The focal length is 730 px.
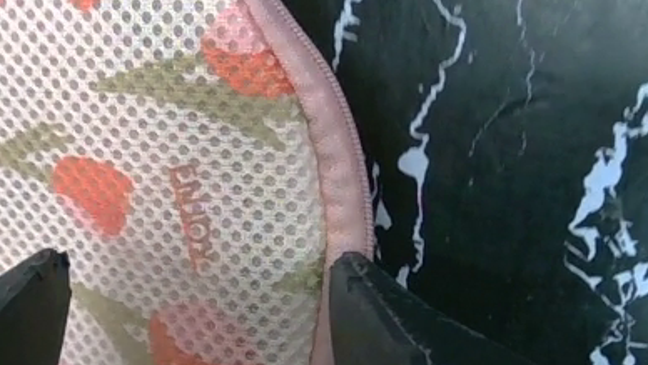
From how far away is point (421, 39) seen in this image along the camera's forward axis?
17.2cm

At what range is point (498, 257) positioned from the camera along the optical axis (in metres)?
0.17

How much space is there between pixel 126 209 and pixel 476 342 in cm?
8.9

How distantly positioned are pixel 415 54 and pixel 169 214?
6.8 cm

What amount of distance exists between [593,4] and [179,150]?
0.09m

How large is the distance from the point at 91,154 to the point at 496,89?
92 millimetres

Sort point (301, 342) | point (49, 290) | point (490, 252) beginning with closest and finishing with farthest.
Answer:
point (49, 290) < point (301, 342) < point (490, 252)

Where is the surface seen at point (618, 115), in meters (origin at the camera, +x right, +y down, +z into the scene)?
(0.061, -0.014, 0.159)

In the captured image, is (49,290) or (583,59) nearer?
(49,290)

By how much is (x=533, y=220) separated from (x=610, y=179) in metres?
0.02

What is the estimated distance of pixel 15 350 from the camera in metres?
0.11

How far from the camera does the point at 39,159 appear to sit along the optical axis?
163mm

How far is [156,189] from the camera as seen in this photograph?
15.3cm

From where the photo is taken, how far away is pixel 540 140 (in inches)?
6.52

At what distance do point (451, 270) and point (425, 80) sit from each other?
45 mm

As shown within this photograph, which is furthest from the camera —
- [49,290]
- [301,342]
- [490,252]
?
[490,252]

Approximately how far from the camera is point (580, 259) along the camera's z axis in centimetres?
16.6

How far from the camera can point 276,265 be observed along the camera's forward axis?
0.15 m

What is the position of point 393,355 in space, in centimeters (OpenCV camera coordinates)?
(0.8, 2.2, 9.3)

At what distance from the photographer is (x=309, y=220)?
0.481 ft

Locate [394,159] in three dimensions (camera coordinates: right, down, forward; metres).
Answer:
(0.016, -0.006, 0.178)

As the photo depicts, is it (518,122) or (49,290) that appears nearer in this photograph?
(49,290)
